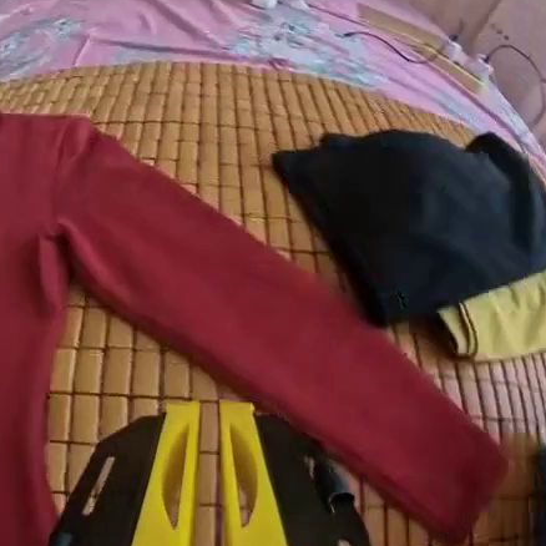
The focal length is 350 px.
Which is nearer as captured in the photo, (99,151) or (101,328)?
(101,328)

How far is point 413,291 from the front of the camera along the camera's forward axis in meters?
0.309

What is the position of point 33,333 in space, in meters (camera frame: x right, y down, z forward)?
(-0.201, 0.038, 0.250)

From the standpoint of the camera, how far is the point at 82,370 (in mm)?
246

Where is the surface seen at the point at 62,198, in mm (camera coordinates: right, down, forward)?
(-209, -92, 332)

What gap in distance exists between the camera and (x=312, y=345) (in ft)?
0.973

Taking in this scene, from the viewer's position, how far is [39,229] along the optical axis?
11.93 inches

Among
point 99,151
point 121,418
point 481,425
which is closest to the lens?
point 121,418

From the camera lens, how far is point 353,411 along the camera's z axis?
0.894ft

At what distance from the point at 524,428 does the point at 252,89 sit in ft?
1.858

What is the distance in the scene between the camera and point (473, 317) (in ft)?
1.072

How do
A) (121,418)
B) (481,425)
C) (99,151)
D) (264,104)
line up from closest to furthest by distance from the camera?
(121,418)
(481,425)
(99,151)
(264,104)

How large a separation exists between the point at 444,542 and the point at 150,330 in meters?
0.321

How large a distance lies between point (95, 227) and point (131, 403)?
0.176 m

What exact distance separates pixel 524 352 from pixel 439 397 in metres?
0.156

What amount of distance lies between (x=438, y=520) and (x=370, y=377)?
0.469ft

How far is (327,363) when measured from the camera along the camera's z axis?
0.291 meters

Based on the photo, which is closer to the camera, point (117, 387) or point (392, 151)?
point (117, 387)

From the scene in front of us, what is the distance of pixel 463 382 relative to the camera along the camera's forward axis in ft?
1.055

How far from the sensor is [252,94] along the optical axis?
0.519 meters

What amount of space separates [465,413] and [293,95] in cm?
48.5

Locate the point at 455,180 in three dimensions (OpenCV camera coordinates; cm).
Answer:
(19.5, -11.1, 36.6)

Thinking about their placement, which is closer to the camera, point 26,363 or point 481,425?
point 26,363
